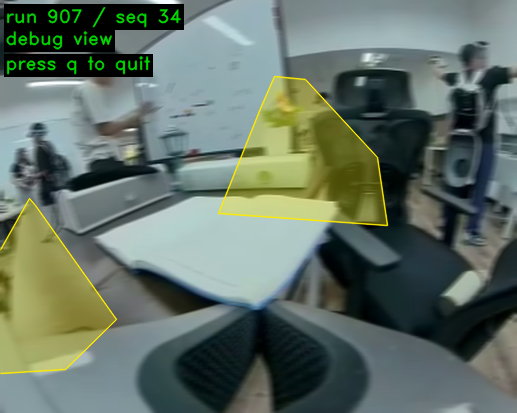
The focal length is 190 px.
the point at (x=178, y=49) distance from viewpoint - 96.1 cm.
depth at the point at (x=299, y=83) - 364.2 cm.
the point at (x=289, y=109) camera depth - 41.7 cm.
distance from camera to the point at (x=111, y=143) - 99.5 cm.
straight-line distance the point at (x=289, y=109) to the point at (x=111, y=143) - 115.9 cm.
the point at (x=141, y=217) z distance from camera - 32.7 cm.
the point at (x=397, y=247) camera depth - 61.0 cm.
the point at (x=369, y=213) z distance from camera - 84.6 cm.
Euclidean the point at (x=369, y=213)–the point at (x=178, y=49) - 146.9 cm.
